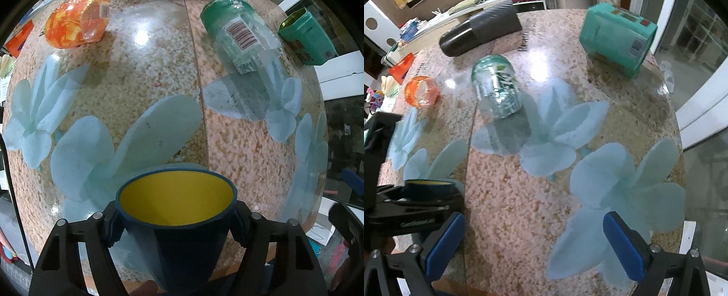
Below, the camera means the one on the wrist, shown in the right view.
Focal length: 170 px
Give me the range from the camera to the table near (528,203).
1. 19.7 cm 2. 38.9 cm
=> 1. 19.7 cm
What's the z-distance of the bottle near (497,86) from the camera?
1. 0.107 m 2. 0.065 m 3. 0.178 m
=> 3. 0.178 m
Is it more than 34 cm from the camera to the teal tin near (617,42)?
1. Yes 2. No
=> 2. No
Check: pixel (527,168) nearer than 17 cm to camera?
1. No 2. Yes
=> 1. No
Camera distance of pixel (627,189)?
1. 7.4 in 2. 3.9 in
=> 1. 7.4 in
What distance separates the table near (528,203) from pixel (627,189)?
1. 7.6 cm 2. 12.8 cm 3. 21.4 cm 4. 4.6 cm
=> 2. 12.8 cm
